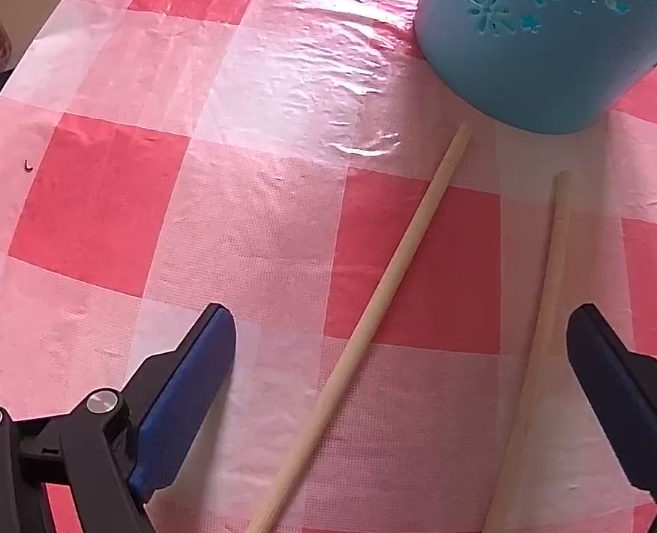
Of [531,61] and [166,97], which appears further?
[166,97]

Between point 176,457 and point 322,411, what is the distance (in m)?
0.048

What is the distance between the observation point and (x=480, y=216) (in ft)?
0.475

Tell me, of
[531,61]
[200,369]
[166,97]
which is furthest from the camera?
[166,97]

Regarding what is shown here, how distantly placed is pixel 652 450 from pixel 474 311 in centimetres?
7.7

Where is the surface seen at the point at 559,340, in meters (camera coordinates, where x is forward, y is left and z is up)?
(0.133, -0.074, -0.027)

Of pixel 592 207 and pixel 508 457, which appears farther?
pixel 592 207

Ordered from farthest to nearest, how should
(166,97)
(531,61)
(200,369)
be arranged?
(166,97)
(531,61)
(200,369)

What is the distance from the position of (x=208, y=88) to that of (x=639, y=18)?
5.69 inches

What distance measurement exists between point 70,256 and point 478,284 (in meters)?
0.130

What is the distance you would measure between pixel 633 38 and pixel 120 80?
0.178m

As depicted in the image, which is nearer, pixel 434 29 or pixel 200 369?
pixel 200 369

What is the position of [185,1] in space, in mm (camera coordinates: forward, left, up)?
(162, 66, 109)

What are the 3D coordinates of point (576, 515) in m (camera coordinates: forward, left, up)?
(0.113, -0.074, -0.085)

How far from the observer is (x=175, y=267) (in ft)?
0.430

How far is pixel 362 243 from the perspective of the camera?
0.139m

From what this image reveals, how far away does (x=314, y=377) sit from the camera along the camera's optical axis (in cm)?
12.5

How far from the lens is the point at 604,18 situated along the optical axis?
9.4cm

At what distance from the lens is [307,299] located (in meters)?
0.132

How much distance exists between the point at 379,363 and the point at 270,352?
0.102 feet

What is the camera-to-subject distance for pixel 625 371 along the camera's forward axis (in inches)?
3.07

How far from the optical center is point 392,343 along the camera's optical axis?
0.130 meters

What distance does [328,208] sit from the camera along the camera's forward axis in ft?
0.463
